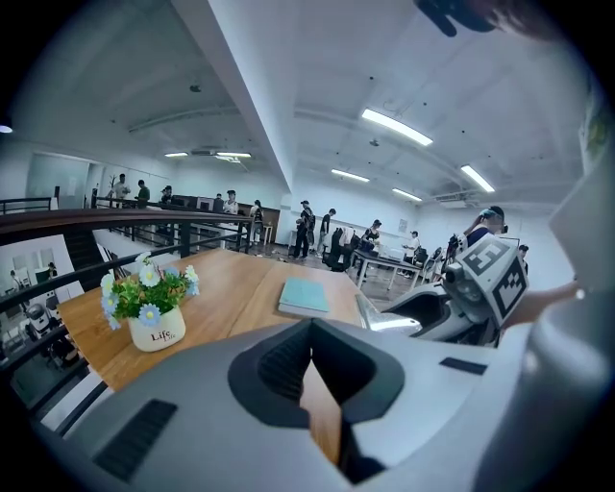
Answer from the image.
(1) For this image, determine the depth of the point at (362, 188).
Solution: 190.0 inches
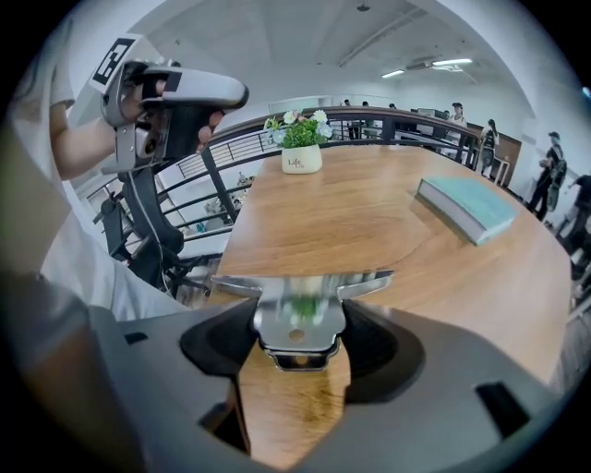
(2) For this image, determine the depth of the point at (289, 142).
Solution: 13.6 inches
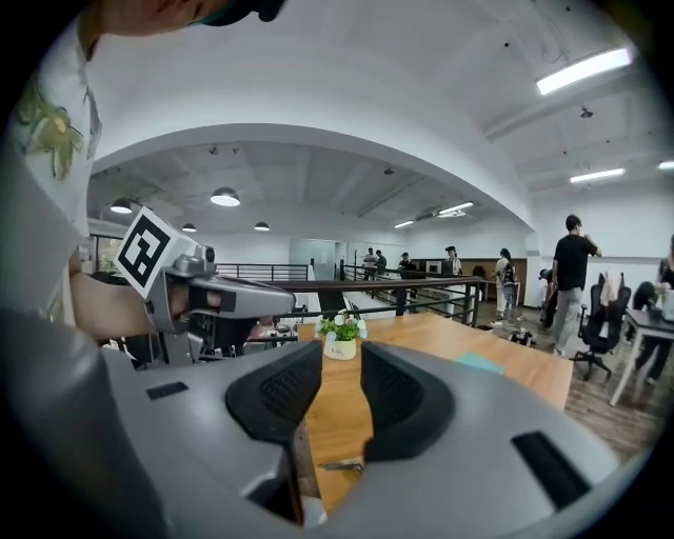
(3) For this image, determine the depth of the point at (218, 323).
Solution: 5.8 inches
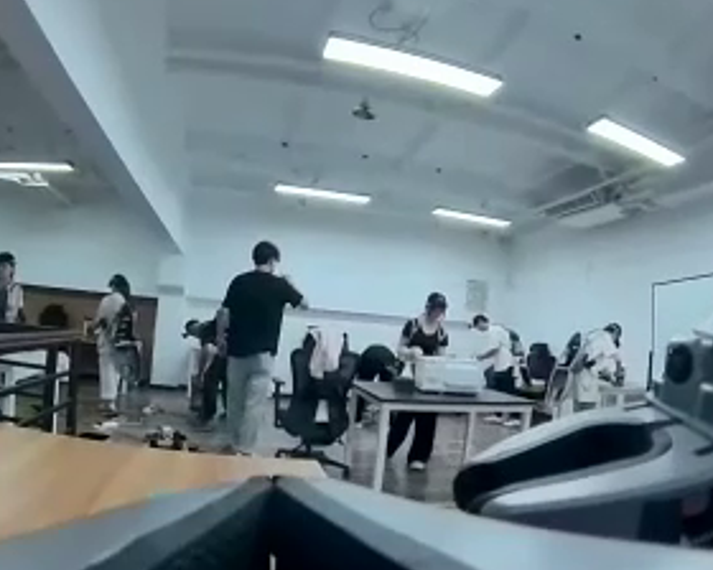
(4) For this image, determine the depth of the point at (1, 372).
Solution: 68.3 inches
